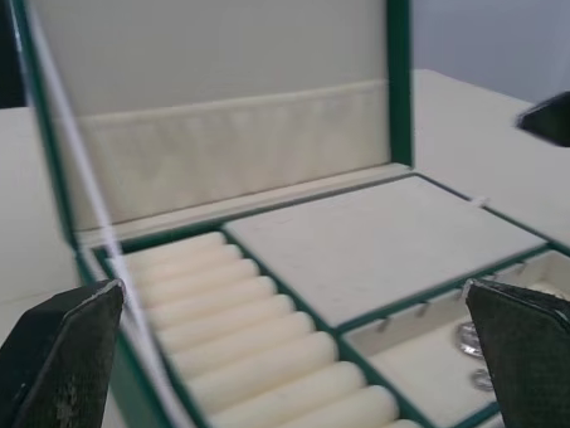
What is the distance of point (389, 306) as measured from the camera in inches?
8.05

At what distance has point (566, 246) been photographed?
257mm

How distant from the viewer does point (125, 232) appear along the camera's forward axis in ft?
0.768

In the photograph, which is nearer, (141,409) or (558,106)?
(141,409)

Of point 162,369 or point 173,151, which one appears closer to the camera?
point 162,369

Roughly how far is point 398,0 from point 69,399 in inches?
12.12

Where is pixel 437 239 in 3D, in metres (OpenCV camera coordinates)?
(0.076, 0.013, 0.253)

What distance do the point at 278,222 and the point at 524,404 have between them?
181mm

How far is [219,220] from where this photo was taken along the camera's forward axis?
9.77 inches

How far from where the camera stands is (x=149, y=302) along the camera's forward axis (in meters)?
0.191

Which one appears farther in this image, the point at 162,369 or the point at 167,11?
the point at 167,11

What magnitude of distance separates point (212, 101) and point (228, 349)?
0.468 ft

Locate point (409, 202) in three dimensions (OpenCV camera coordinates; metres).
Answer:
(0.070, -0.006, 0.289)

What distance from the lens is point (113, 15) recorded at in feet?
0.755

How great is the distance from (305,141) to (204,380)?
7.02 inches

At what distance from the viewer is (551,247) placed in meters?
0.259

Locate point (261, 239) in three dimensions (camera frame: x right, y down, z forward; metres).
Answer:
(-0.012, 0.013, 0.239)

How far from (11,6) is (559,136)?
0.255 metres

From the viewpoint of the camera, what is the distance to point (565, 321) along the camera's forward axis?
2.92 inches

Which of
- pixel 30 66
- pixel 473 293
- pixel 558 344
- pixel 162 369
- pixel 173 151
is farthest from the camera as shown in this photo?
pixel 173 151

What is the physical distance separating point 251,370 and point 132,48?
16.3cm

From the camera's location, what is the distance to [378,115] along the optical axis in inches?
13.04

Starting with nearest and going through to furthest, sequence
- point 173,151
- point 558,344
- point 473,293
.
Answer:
point 558,344
point 473,293
point 173,151
